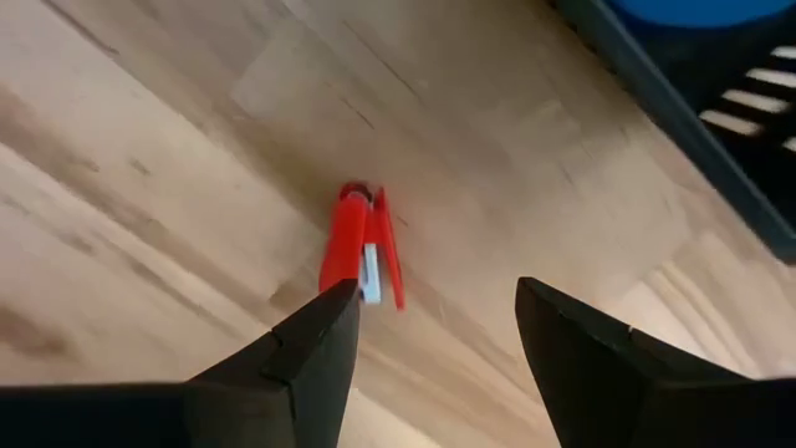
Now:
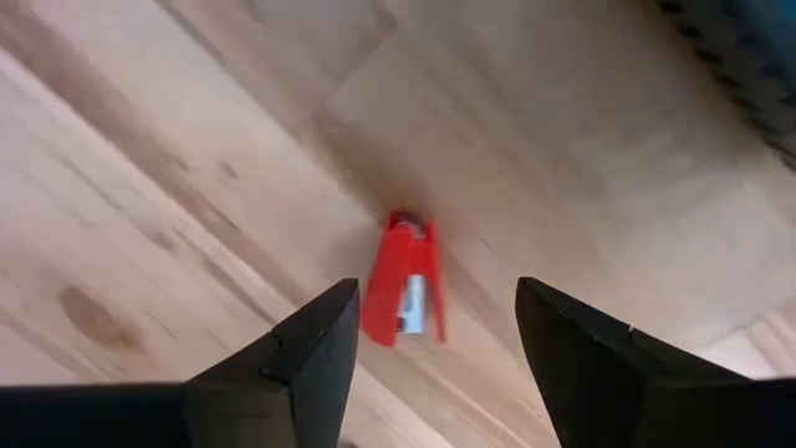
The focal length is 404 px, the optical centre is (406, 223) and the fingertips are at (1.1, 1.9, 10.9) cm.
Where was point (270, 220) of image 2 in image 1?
[188, 214]
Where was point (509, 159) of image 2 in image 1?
[415, 138]
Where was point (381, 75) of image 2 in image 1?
[283, 67]
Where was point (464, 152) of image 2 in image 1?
[372, 134]
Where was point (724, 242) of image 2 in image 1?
[619, 199]
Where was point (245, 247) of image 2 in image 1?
[168, 243]
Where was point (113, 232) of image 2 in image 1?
[24, 238]
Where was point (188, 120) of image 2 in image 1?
[89, 119]
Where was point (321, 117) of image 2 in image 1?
[225, 106]
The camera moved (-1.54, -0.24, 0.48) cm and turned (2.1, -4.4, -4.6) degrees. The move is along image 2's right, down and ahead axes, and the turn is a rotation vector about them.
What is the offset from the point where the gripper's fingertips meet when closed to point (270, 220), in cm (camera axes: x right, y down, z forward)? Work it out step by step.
In image 1: (188, 214)
Lens distortion: small
Corrected for the turn = (188, 214) rotated by (-2.1, 4.4, 4.6) degrees = (227, 213)
Shift in x = 227 - 270 = -43 px
Pixels from centre = 227 - 406 = -179 px
Depth = (focal length * move right - pixels from centre * move ahead) / shift = (404 * (-1.54) - (-179) * 0.48) / (-43) = (-622.16 - (-85.92)) / (-43) = -536.24 / (-43) = 12.5 cm
Right of the camera = (x - centre x) * depth / focal length = (270 - 406) * 12.5 / 404 = -4.2 cm
Down from the camera = (y - centre y) * depth / focal length = (220 - 223) * 12.5 / 404 = -0.1 cm
From the fingertips = (right, down, depth) - fingertips = (-4.2, -0.1, 12.5) - (1.1, 1.9, 10.9) = (-5.3, -2.0, 1.6) cm
Between the fingers? no
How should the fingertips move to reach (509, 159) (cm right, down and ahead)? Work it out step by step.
In image 1: (415, 138)
Lens distortion: small
Corrected for the turn = (415, 138) rotated by (-2.1, 4.4, 4.6) degrees = (452, 155)
Shift in x = 452 - 509 = -57 px
Pixels from centre = 452 - 406 = 46 px
Depth = (focal length * move right - pixels from centre * move ahead) / shift = (404 * (-1.54) - 46 * 0.48) / (-57) = (-622.16 - 22.08) / (-57) = -644.24 / (-57) = 11.3 cm
Right of the camera = (x - centre x) * depth / focal length = (509 - 406) * 11.3 / 404 = 2.9 cm
Down from the camera = (y - centre y) * depth / focal length = (159 - 223) * 11.3 / 404 = -1.8 cm
From the fingertips = (right, down, depth) - fingertips = (2.9, -1.8, 11.3) - (1.1, 1.9, 10.9) = (1.8, -3.7, 0.4) cm
Between the fingers? no
